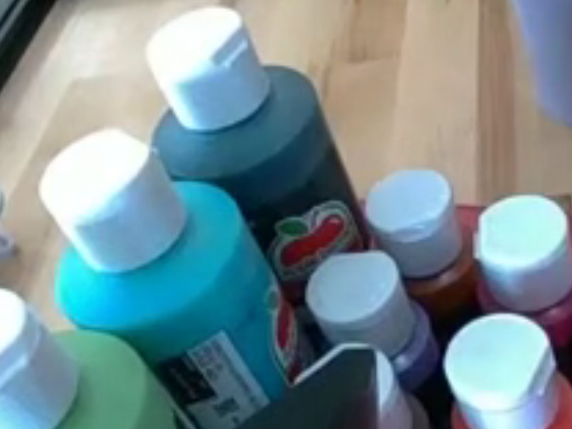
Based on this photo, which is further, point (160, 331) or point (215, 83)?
point (215, 83)

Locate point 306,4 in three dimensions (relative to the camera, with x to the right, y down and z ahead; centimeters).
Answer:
(1.5, -13.3, 57.2)

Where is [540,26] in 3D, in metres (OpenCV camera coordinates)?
(0.113, -0.084, 0.385)

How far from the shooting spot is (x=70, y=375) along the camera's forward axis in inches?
7.68

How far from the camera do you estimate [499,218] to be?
0.246m

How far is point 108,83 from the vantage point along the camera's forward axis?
582mm

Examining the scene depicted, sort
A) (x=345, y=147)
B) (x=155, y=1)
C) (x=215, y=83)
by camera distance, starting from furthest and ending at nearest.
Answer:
(x=155, y=1), (x=345, y=147), (x=215, y=83)

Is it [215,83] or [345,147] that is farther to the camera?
[345,147]

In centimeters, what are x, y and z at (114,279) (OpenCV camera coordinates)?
(-3.9, 1.5, 21.9)

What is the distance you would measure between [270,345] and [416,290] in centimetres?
5.5

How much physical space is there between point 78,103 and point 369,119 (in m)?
0.203

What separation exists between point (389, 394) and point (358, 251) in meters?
0.063

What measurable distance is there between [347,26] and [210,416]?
34.8cm

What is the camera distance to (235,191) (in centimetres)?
24.8

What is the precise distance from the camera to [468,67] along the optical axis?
1.541 ft

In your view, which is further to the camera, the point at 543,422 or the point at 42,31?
the point at 42,31

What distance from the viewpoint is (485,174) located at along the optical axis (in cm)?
40.8

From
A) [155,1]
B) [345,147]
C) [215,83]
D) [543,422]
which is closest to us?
[543,422]

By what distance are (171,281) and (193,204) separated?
0.024 m

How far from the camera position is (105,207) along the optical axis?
0.207 m

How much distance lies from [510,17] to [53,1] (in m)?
0.355

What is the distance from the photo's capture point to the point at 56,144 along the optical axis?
1.810ft

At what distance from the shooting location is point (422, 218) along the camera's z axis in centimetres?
25.9
